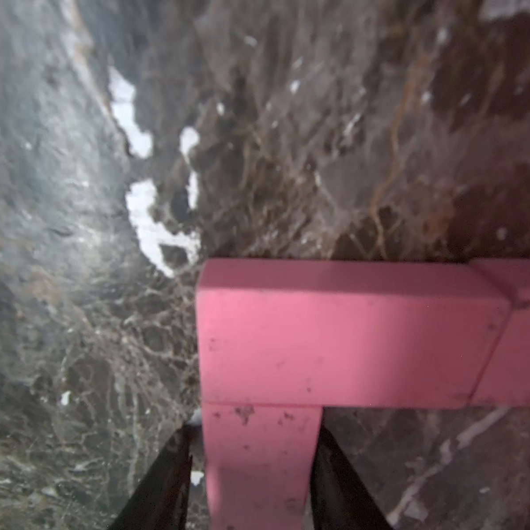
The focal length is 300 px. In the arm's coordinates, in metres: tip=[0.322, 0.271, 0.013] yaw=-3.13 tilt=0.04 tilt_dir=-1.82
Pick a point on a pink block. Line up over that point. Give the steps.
Pink block: pixel (263, 458)
Where the gripper would land: (249, 442)
Gap right in the image ≈ 0.003 m
Gap up in the image ≈ 0.012 m (measured parallel to the ground, though from here the point appears below the landing spot)
Image right, in the arm's axes = (cos(yaw), sin(yaw)) = (cos(-3.13), sin(-3.13)) = (-1.000, -0.012)
Image up, in the arm's axes = (-sin(yaw), cos(yaw)) = (0.012, -1.000)
Move = gap right × image right + gap up × image up = 0.003 × (-1.000, -0.012) + 0.012 × (0.012, -1.000) = (-0.003, -0.012) m
Target = tip + move = (0.322, 0.271) + (-0.003, -0.012) = (0.319, 0.259) m
Distance to move = √((-0.003)² + (-0.012)²) = 0.012 m
Already lined up (within 0.02 m)? 0.012 < 0.02, so yes
